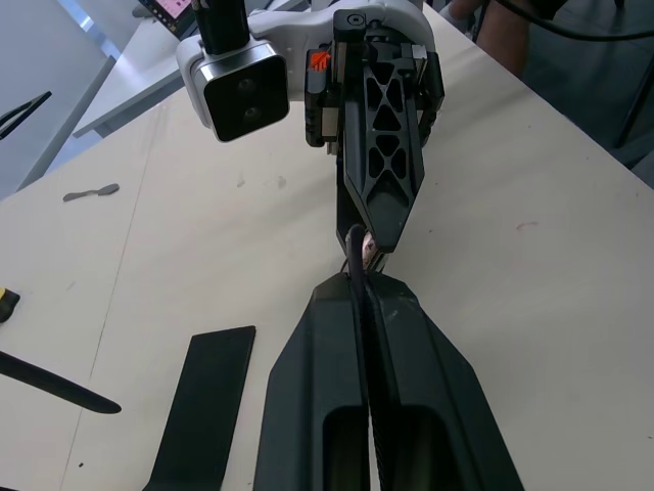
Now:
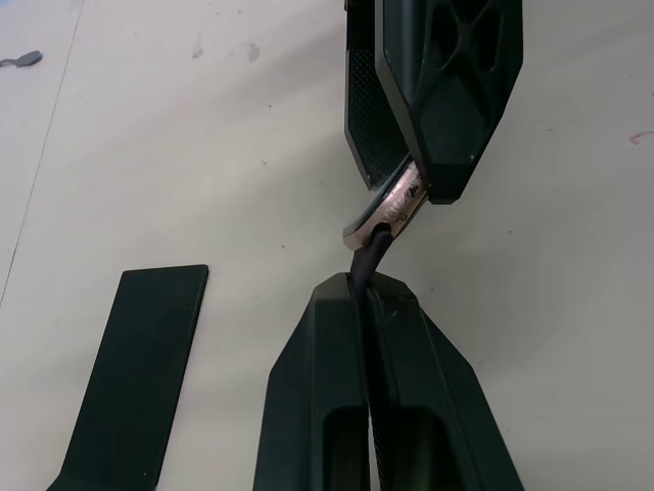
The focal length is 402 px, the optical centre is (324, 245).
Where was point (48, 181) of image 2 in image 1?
[127, 277]
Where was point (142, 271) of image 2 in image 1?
[206, 334]
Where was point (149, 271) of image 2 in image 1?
[212, 334]
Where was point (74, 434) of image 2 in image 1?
[158, 453]
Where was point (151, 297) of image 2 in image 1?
[214, 351]
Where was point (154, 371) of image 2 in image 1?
[219, 401]
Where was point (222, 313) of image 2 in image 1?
[266, 357]
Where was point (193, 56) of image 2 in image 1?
[238, 185]
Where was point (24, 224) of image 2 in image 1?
[108, 310]
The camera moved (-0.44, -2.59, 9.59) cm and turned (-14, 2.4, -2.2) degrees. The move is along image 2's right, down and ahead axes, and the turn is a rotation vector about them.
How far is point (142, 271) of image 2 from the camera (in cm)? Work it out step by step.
Same point in image 1: (206, 334)
Lens distortion: small
Without the rotation = (206, 334) rotated by (14, -2.4, 2.2) degrees = (189, 230)
Parallax in x = 189 − 142 = 47 px
Pixels from centre = 189 − 324 = -135 px
Depth = (focal length × move right − pixels from centre × move ahead) ÷ parallax = (402 × (-0.44) − (-135) × 9.59) ÷ 47 = (-176.88 − (-1294.65)) ÷ 47 = 1117.77 ÷ 47 = 23.8 cm
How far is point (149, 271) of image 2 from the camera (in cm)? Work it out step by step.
Same point in image 1: (212, 334)
Lens distortion: small
Without the rotation = (212, 334) rotated by (14, -2.4, 2.2) degrees = (195, 230)
Parallax in x = 195 − 149 = 46 px
Pixels from centre = 195 − 324 = -129 px
Depth = (focal length × move right − pixels from centre × move ahead) ÷ parallax = (402 × (-0.44) − (-129) × 9.59) ÷ 46 = (-176.88 − (-1237.11)) ÷ 46 = 1060.23 ÷ 46 = 23.0 cm
